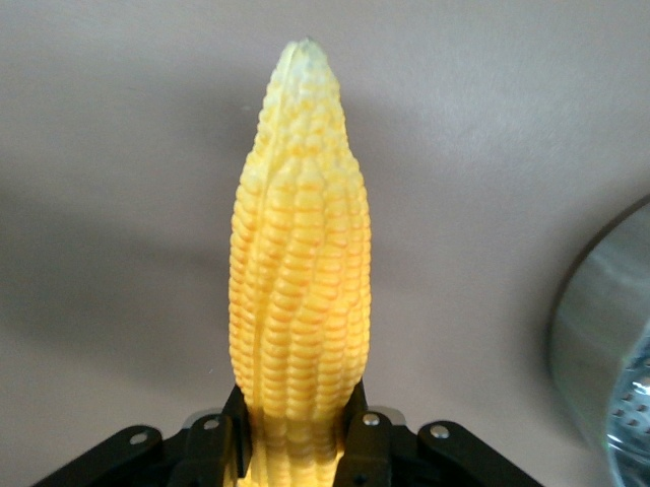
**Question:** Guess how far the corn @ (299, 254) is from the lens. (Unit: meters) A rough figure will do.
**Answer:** 0.10 meters.

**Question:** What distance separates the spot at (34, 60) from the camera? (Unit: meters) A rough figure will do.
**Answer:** 0.26 meters.

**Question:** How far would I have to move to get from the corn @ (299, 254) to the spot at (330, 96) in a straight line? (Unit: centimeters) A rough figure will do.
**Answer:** 4 centimeters.

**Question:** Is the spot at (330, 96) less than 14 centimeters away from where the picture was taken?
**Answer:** Yes.

